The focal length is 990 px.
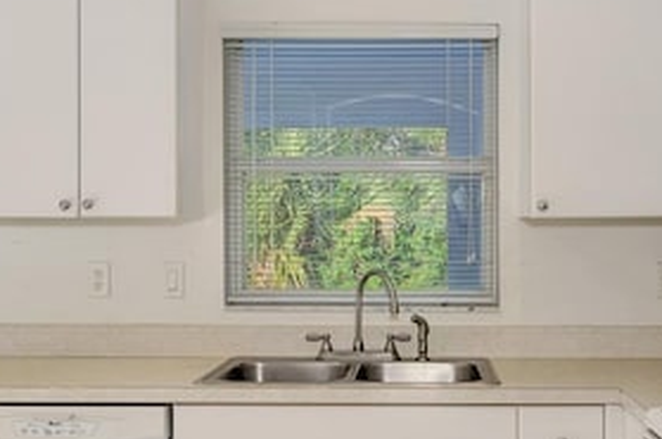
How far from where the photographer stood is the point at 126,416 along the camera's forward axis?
260 cm

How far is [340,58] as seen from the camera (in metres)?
3.22

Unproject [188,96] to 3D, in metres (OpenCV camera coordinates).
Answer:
(-0.44, -0.38, 3.12)

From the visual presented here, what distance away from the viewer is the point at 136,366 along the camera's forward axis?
2964 millimetres

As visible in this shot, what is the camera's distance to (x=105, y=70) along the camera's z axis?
115 inches

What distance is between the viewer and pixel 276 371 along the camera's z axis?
3046 mm

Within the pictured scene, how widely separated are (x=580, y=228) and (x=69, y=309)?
5.41 feet

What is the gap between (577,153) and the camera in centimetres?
280

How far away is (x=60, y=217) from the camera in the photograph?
9.65 ft

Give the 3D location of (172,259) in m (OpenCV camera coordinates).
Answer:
(-0.50, 0.13, 3.21)

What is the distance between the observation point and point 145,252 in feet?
10.6

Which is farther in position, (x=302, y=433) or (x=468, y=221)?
(x=468, y=221)

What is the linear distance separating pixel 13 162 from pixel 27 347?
0.63 metres

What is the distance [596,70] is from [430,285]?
34.5 inches

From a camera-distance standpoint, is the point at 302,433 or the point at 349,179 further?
the point at 349,179

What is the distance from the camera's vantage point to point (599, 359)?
3031 mm

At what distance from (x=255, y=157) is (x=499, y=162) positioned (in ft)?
2.60

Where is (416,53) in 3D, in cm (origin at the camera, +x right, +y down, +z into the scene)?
(28, -54, 320)

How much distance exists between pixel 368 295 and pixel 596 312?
731 mm

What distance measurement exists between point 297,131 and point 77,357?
3.28 ft

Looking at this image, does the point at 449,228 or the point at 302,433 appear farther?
the point at 449,228
